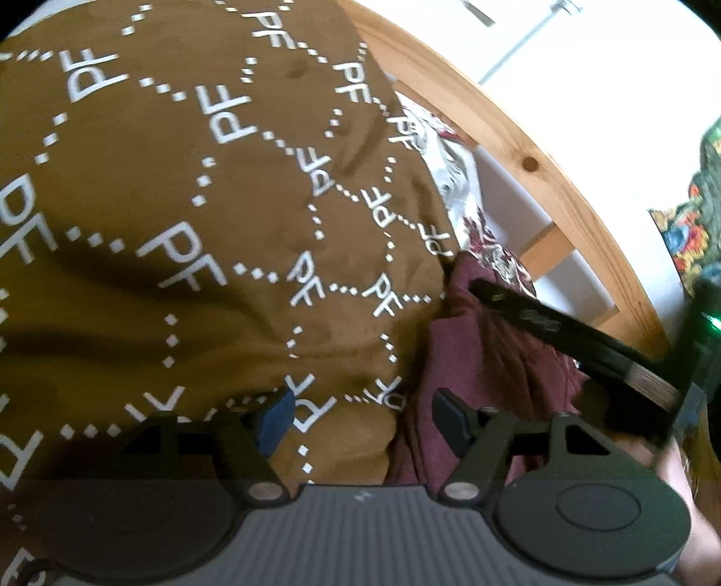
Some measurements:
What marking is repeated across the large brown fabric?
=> White letters that look like "PF" are repeated across it, linked by dotted lines.
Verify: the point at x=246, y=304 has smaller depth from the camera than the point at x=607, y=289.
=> Yes
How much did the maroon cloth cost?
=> Can't tell from the photo
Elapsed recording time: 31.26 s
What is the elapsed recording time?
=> The elapsed recording time is 31.26 s.
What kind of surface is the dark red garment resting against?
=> Brown printed fabric
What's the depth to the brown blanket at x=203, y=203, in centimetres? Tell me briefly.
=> That's 12.0cm.
